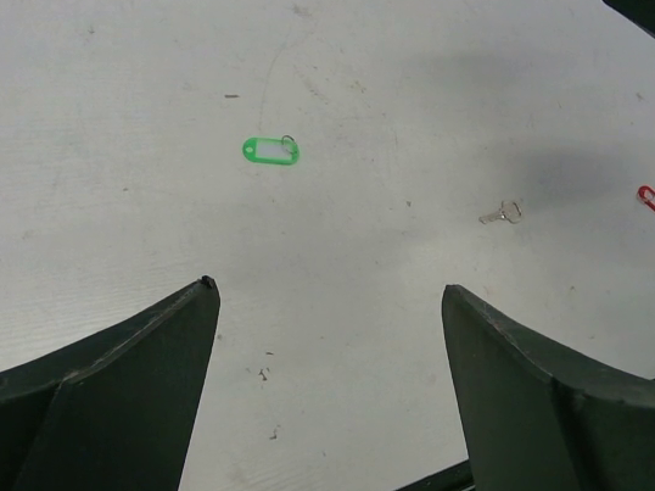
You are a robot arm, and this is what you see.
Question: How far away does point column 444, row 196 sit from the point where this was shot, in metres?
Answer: Looking through the camera, point column 444, row 196 is about 0.45 metres away.

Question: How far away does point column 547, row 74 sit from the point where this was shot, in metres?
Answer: Looking through the camera, point column 547, row 74 is about 0.56 metres away.

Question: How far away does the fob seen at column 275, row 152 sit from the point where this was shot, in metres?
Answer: Looking through the camera, the fob seen at column 275, row 152 is about 0.41 metres away.

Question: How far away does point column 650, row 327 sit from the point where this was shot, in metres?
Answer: Looking through the camera, point column 650, row 327 is about 0.48 metres away.

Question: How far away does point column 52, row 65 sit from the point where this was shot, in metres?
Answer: Looking through the camera, point column 52, row 65 is about 0.38 metres away.

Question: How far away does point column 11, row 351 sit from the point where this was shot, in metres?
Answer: Looking through the camera, point column 11, row 351 is about 0.31 metres away.

